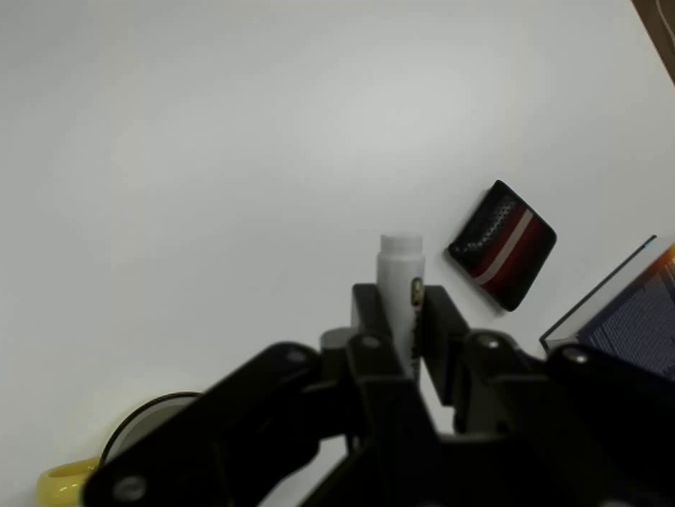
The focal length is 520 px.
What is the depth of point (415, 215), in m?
0.504
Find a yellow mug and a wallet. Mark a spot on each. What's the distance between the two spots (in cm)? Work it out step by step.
Yellow mug: at (58, 485), depth ≈ 29.1 cm
Wallet: at (500, 249), depth ≈ 50.7 cm
Gap in the image plane ≈ 35.2 cm
Depth gap = 50.7 - 29.1 = 21.6 cm
Total distance = √(gap in the image plane² + depth gap²) = √(35.2² + 21.6²) = 41.3 cm
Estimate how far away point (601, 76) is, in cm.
65.3
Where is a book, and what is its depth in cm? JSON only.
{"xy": [658, 317], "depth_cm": 54.9}
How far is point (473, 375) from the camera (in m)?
0.116
